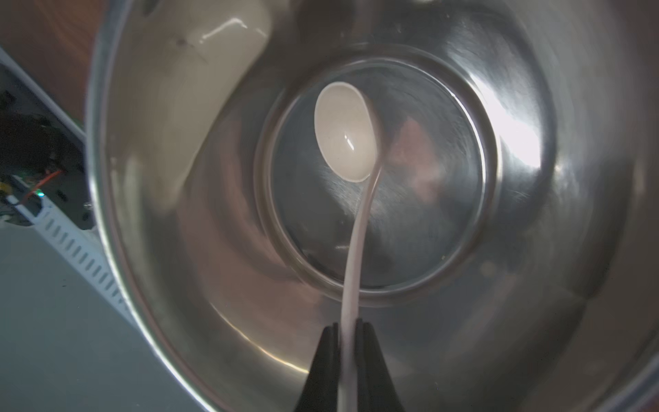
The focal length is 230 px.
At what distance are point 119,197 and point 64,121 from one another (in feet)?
1.033

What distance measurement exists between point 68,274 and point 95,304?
51 mm

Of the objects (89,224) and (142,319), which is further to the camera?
(89,224)

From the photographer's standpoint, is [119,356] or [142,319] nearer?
[142,319]

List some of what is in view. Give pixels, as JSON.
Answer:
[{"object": "spoon", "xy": [343, 132]}]

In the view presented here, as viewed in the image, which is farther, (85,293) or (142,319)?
(85,293)

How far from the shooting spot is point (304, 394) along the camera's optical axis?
6.1 cm

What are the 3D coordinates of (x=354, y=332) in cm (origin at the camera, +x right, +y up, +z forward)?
(0.7, -4.5, 8.9)

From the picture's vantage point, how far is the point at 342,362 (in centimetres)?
8.0

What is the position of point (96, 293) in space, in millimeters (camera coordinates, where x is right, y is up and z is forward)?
(-314, -106, 303)

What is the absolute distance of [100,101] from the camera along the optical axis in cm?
9.2

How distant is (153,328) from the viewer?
4.03 inches

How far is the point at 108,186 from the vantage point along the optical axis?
98mm

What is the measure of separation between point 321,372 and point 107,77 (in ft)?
0.427

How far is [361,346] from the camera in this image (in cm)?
7.7

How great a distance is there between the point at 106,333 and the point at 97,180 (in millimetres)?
339

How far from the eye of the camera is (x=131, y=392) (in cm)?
31.0

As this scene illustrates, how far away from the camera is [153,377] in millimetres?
306
